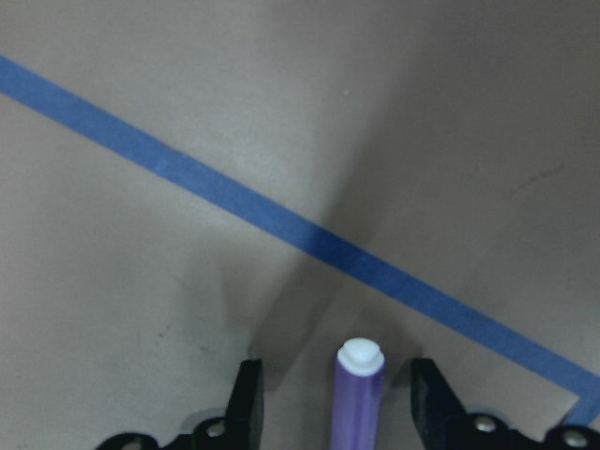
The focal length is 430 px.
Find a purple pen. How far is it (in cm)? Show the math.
Position in the image: (361, 361)
Opposite edges: (334, 392), (381, 396)
Size in pixels = √((381 - 334)² + (396 - 392)²) = 47 px
Physical size ≈ 1.6 cm
Distance from the camera = focal length · physical size / size in pixels = 430 · 1.6 / 47 = 14.6 cm
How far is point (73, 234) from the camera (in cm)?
14.0
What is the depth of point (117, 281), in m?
0.144
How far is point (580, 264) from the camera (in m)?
0.140
